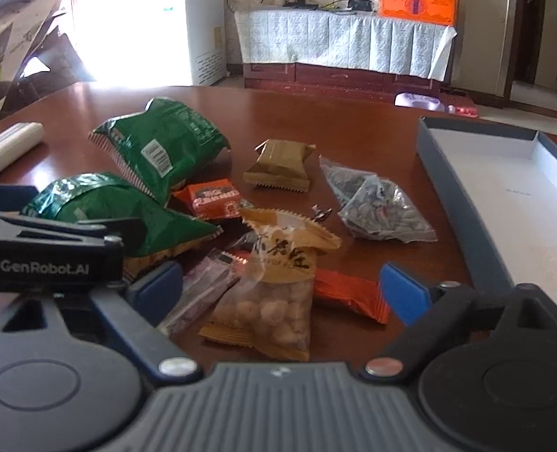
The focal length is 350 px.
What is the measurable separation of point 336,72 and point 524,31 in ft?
8.663

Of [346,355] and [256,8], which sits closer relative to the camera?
[346,355]

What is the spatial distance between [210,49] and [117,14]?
73.4cm

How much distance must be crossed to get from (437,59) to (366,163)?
1.733 metres

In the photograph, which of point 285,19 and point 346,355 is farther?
point 285,19

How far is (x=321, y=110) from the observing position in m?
0.510

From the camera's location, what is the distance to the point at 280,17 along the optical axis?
184.1cm

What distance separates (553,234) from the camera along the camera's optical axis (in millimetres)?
251

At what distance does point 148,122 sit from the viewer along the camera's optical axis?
1.017 feet

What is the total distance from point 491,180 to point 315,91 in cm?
191.5

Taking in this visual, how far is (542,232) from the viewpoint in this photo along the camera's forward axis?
0.254 m

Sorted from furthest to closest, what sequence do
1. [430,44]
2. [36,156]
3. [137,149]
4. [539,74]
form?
[539,74] → [430,44] → [36,156] → [137,149]

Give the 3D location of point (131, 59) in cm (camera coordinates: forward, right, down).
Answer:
(210.6, -103.9, -113.4)

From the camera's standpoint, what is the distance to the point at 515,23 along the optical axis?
167.4 centimetres

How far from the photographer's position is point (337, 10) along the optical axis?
1.842 m

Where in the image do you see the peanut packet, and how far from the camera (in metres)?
[272,292], 0.176 metres

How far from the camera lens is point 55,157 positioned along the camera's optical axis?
42.3 cm

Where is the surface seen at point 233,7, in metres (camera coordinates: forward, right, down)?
(2.303, -0.351, -1.655)
